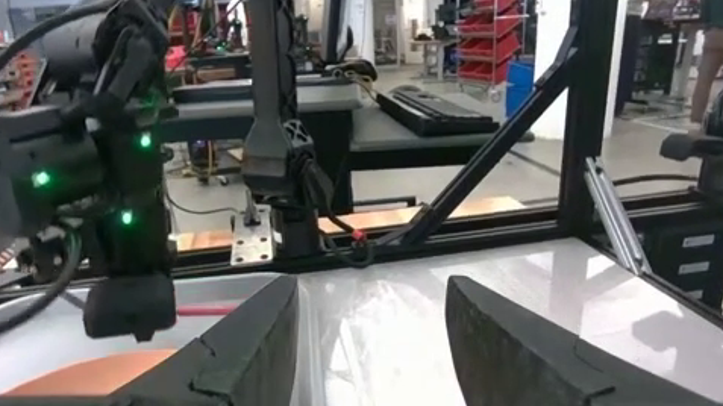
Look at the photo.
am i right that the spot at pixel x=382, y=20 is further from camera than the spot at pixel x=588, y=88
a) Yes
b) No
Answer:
a
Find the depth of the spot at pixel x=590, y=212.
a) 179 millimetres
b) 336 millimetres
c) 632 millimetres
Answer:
c
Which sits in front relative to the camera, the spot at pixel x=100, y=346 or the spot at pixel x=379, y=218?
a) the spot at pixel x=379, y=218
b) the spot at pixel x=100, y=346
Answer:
b
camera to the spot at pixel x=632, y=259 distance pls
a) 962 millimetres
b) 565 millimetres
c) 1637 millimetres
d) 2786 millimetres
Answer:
b
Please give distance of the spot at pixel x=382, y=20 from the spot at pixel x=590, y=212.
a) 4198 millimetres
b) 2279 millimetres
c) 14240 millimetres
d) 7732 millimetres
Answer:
a
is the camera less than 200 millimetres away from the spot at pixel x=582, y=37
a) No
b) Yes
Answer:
a
